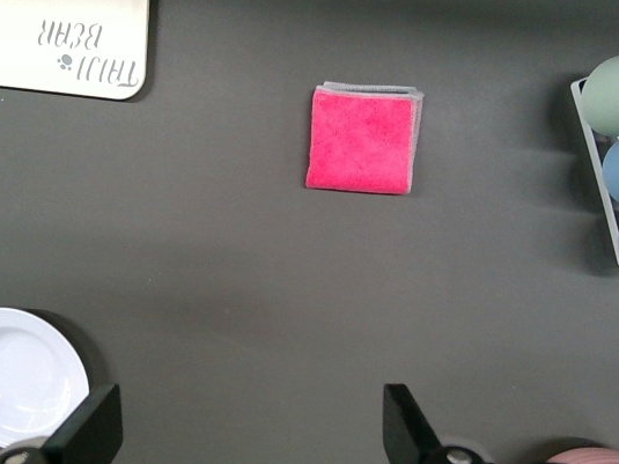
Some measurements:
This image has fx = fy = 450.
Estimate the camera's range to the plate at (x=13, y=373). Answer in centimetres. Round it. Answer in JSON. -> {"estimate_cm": 65}
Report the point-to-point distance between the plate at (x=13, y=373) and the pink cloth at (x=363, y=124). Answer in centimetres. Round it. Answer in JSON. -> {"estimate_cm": 60}
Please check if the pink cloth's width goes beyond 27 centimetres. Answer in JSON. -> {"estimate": false}
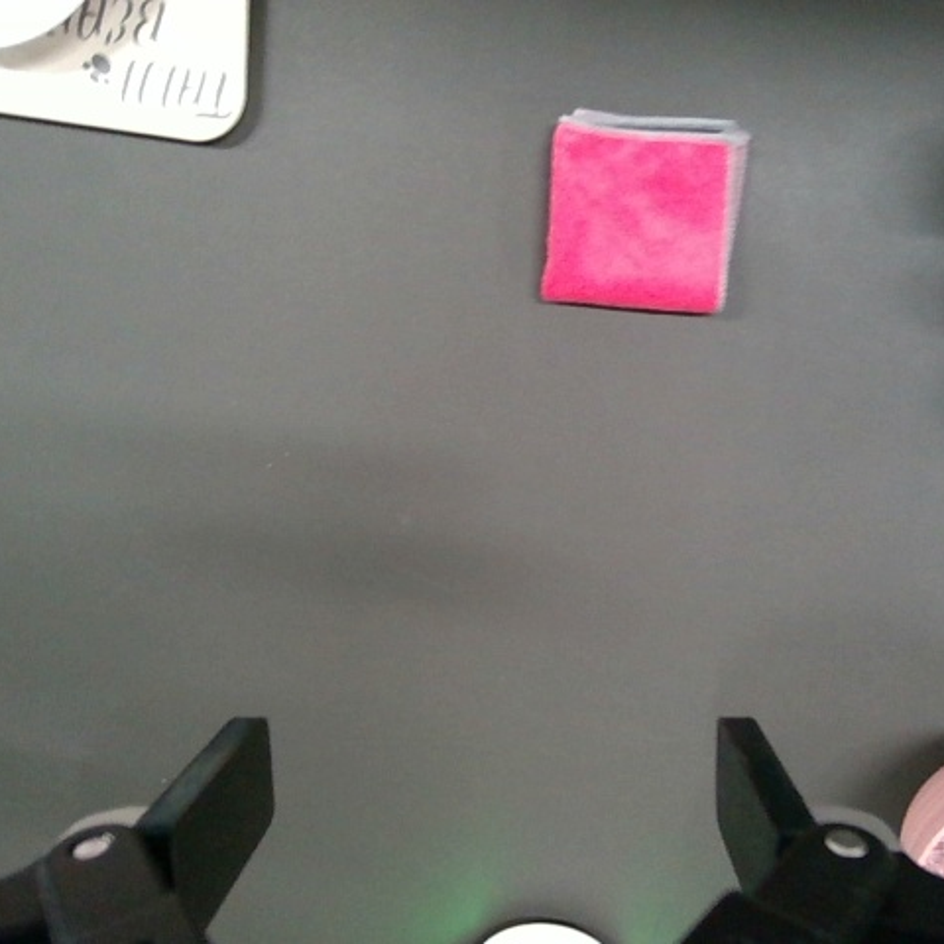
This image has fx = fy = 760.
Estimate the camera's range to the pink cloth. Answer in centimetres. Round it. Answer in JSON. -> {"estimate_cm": 49}
